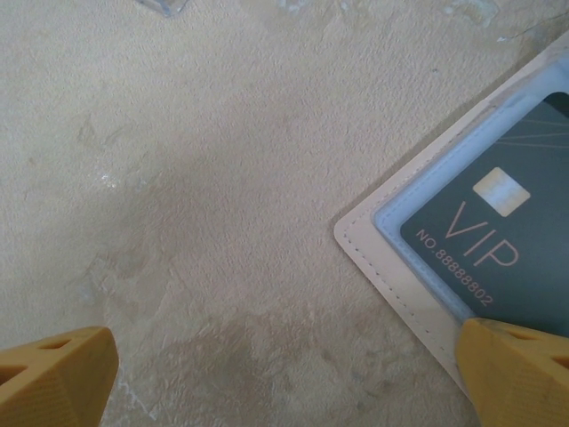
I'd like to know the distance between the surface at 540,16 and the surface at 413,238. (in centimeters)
Roughly 7.6 cm.
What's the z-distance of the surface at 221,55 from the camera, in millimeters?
Roughly 127 mm.
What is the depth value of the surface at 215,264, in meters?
Roughly 0.117 m.
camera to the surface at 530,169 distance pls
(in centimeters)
Roughly 9.3 cm.
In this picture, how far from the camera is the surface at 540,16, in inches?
Roughly 4.0 in.
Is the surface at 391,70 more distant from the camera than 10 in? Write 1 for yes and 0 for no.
0
